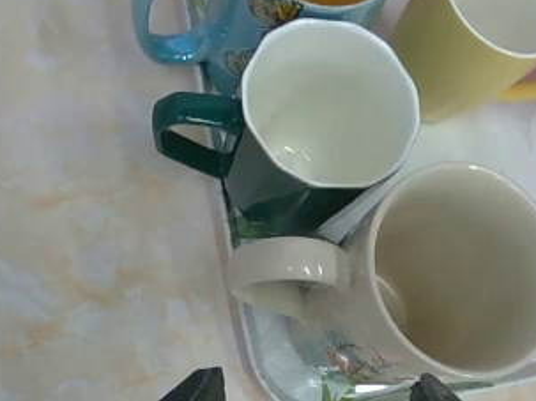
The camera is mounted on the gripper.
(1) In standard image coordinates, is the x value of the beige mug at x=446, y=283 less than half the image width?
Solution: No
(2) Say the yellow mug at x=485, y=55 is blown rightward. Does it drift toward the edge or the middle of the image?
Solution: The edge
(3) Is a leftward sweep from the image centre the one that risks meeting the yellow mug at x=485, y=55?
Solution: No
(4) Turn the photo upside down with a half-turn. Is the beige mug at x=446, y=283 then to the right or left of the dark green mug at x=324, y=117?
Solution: Left
